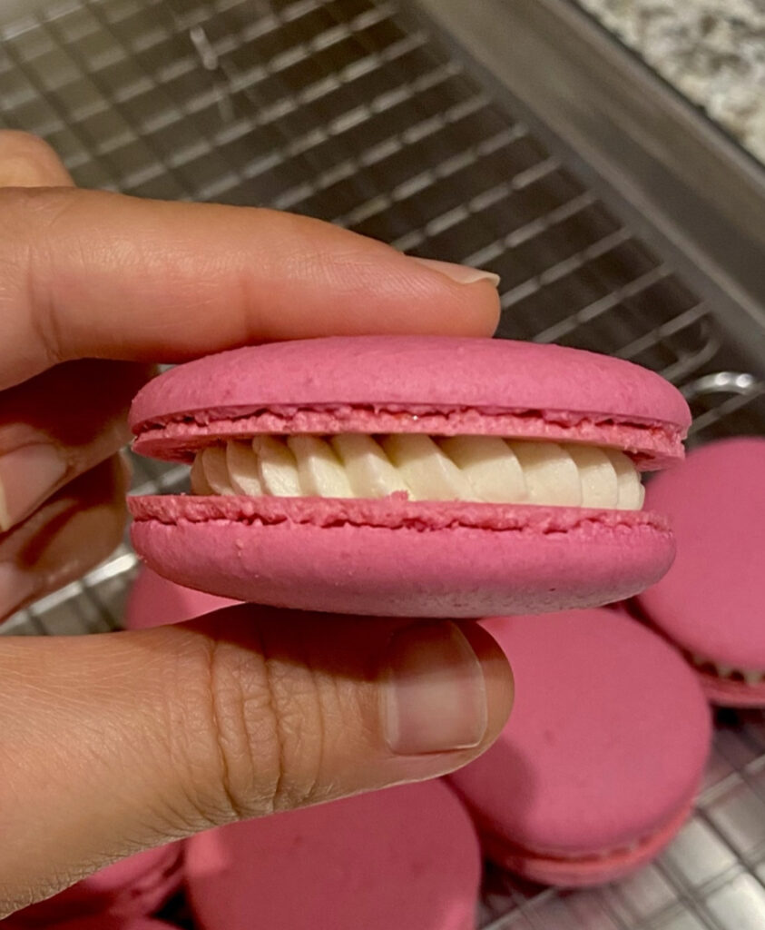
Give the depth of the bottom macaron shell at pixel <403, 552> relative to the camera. It's 5.8 inches away.
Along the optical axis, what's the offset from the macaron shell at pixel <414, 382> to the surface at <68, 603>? Looks like 5.9 inches.
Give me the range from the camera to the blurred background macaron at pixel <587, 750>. I'd estimate 10.0 inches.
